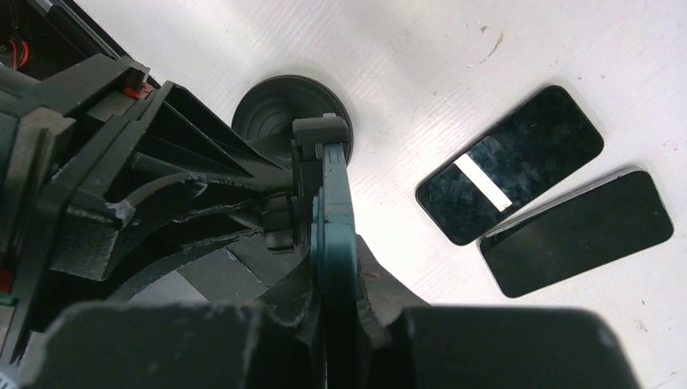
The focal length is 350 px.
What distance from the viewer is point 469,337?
3.2 cm

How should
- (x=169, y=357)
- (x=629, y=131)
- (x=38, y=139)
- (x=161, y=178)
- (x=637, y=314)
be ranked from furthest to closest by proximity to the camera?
(x=637, y=314) > (x=629, y=131) > (x=161, y=178) > (x=38, y=139) > (x=169, y=357)

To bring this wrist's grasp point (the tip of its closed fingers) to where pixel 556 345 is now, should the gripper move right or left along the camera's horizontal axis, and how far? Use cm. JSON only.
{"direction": "right", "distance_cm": 2.1}

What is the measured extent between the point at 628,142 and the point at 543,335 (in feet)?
1.091

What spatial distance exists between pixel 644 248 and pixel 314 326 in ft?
1.137

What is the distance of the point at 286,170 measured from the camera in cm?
19.9

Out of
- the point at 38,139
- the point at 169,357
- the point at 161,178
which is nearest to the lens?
the point at 169,357

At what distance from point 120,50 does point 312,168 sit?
294mm

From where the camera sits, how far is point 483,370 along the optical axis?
3.0 centimetres

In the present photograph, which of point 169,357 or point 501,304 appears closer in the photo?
point 169,357

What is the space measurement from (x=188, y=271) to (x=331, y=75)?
261 mm

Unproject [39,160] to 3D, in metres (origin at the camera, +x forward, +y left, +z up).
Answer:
(0.075, 0.066, 0.008)

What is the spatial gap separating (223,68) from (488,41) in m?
0.228

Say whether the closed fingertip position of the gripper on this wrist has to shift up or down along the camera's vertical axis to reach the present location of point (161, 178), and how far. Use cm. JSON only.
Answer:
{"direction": "up", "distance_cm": 2.3}

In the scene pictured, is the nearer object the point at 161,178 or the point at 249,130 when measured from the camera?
the point at 161,178

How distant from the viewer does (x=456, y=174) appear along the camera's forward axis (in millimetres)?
307

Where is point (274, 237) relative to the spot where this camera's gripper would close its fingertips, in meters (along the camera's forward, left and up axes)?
(0.008, 0.030, 0.000)

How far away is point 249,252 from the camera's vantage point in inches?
14.38

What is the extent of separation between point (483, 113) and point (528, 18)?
0.254 feet

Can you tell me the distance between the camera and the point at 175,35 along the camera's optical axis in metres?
0.313

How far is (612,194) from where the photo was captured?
28.8cm

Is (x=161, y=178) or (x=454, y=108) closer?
(x=161, y=178)

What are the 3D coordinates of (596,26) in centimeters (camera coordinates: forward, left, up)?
(26.3, -19.2, 13.0)

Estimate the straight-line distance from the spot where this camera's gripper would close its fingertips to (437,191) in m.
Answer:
0.187

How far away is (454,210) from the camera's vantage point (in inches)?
12.43

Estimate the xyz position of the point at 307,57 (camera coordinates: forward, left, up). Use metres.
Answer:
(0.302, 0.032, 0.121)

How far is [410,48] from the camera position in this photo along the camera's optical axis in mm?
287
